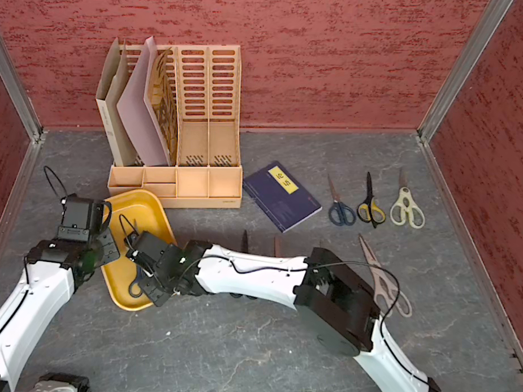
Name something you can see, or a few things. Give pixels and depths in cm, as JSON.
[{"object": "purple folder", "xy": [133, 107], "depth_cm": 95.7}, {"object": "wooden desk file organizer", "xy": [205, 171], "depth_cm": 102.2}]
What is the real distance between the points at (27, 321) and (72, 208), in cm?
21.2
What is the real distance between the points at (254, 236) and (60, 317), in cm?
48.0
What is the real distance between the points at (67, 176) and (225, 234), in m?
0.47
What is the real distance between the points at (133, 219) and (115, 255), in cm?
17.9
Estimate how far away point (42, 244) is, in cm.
61.0
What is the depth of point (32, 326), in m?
0.49
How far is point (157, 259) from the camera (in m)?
0.70
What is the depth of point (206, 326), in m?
0.87
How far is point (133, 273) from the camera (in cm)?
90.1
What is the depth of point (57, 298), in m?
0.55
